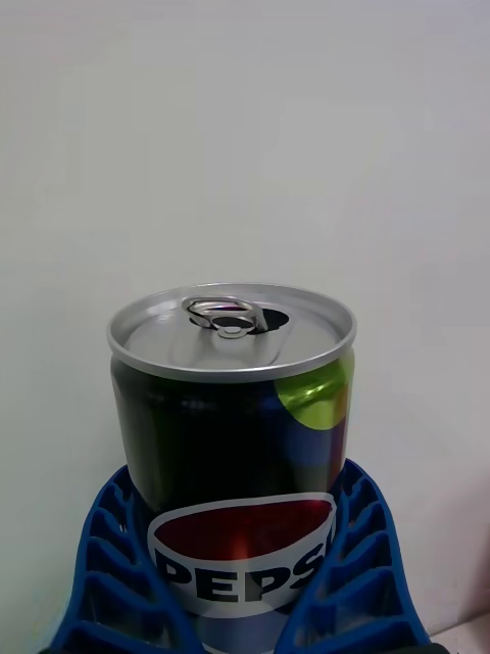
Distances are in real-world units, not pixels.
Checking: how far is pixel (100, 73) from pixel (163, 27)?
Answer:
Close to 1.2 in.
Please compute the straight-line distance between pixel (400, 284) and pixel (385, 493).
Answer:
Roughly 6.6 in in a straight line.
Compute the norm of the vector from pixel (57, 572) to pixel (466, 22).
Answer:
14.5 in or so.
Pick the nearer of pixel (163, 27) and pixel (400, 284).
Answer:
Pixel (163, 27) sits closer.
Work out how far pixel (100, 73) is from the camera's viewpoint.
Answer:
Looks like 6.2 in.
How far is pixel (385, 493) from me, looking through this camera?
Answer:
That's 12.1 in.
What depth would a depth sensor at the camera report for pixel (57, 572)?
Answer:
Pixel (57, 572) sits about 9.0 in away.
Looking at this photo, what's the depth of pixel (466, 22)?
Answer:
Depth: 7.9 in.
